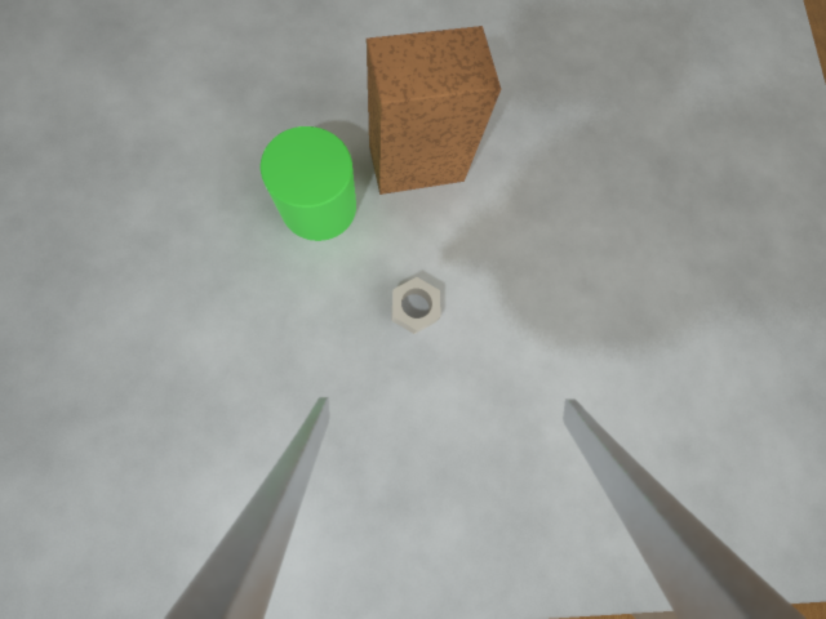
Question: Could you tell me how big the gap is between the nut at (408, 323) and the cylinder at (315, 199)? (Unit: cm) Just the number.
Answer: 6

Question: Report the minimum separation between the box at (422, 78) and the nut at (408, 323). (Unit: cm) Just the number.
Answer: 7

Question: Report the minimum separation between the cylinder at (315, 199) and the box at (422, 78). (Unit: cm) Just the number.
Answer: 2

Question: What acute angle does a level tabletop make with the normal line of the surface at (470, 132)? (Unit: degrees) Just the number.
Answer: 0

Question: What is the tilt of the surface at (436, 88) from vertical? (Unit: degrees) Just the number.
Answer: 89

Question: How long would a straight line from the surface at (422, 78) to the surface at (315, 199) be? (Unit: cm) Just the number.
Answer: 9

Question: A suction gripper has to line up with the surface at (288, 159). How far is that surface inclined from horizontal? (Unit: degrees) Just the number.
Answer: 0

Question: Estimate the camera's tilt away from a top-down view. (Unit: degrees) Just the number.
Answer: 13

